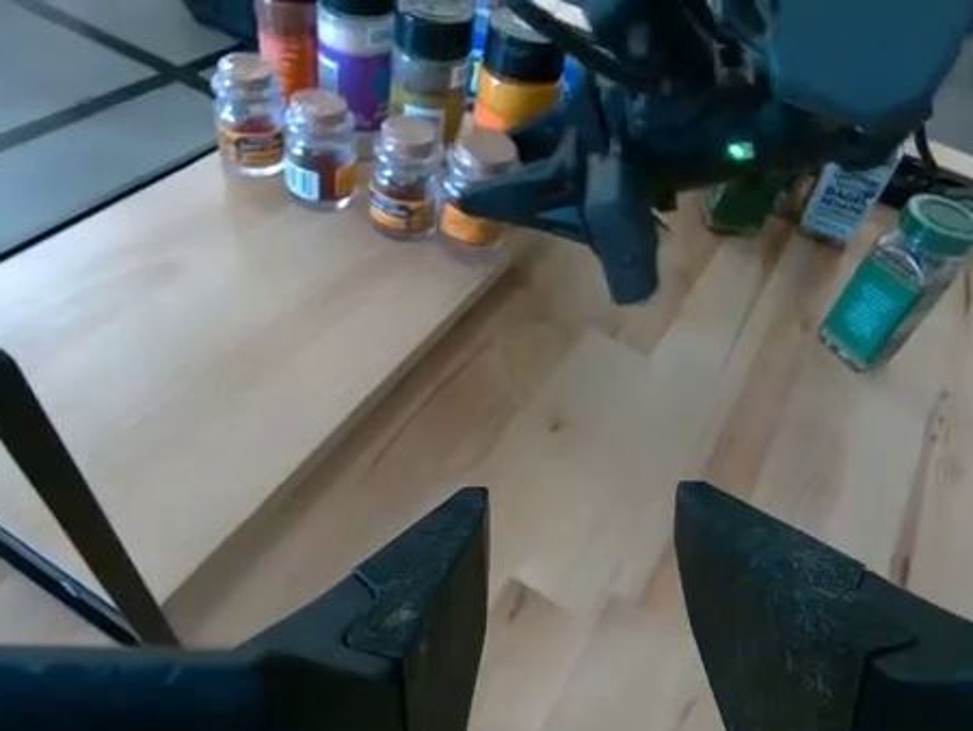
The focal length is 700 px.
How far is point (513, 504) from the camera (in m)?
0.353
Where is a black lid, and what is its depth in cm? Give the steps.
Position in the image: (431, 33)
Edges: (396, 33), (470, 33)
Size in the image = 470 − 396 = 74 px
Real size ≈ 4.0 cm
Depth = focal length × real size / size in the image = 700 × 4.0 / 74 = 37.8 cm
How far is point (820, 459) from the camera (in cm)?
40.8
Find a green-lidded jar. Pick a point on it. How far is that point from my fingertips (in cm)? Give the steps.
Where the fingertips would meet: at (575, 518), depth ≈ 11.0 cm
Green-lidded jar: at (911, 262), depth ≈ 41.1 cm
Ahead = object depth − fingertip depth = 41.1 − 11.0 = 30.1 cm
Right of the fingertips ≈ 22.7 cm
Down from the fingertips ≈ -9.8 cm
Straight-line distance = √(ahead² + right² + down²) = √(30.1² + 22.7² + (-9.8)²) = 39.0 cm
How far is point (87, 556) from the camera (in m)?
0.196
